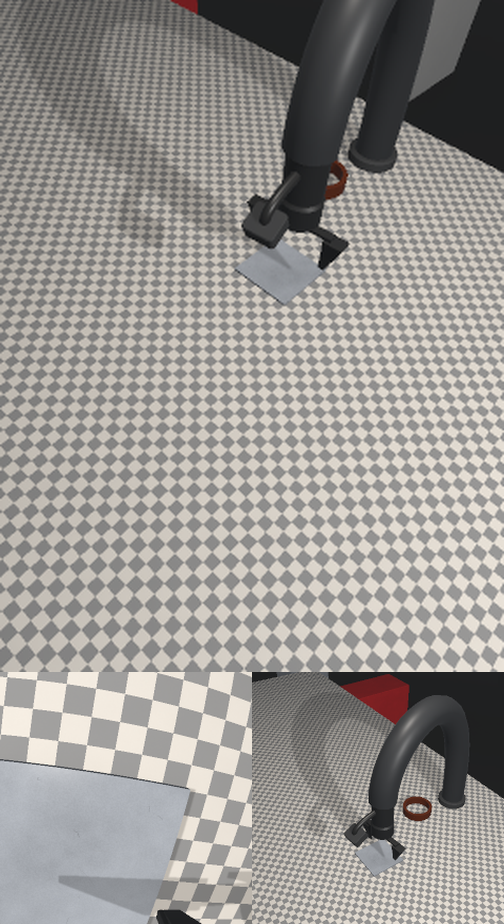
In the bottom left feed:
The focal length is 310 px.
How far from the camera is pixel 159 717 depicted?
151mm

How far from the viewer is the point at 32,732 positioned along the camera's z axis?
0.458 ft

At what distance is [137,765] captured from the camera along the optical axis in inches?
6.13

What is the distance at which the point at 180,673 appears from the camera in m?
0.146

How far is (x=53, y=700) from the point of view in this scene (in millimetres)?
137

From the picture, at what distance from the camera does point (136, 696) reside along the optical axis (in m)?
0.145

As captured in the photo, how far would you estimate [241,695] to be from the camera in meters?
0.156
